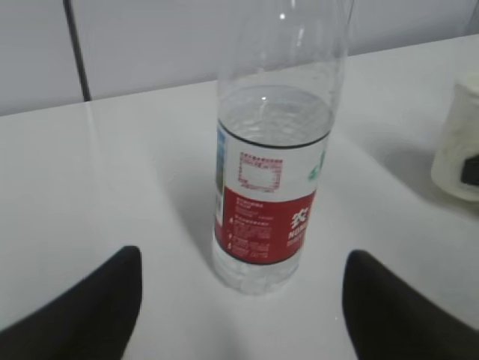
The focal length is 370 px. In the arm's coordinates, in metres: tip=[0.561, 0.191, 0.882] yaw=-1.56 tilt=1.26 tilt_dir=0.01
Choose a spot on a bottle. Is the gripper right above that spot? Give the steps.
Bottle: at (272, 187)
Where the gripper would land: below the image
Gap right in the image ≈ 0.015 m
Gap up in the image ≈ 0.065 m
Image right, in the arm's axes = (cos(yaw), sin(yaw)) = (cos(-1.56), sin(-1.56)) = (0.011, -1.000)
Image up, in the arm's axes = (-sin(yaw), cos(yaw)) = (1.000, 0.011)
Move = gap right · image right + gap up · image up = 0.015 · (0.011, -1.000) + 0.065 · (1.000, 0.011) = (0.065, -0.014) m
New position = tip + move = (0.561, 0.191) + (0.065, -0.014) = (0.626, 0.177) m
Length of the move = √(0.065² + (-0.014)²) = 0.066 m
Lined up (within 0.02 m)? 0.066 ≥ 0.02, so no
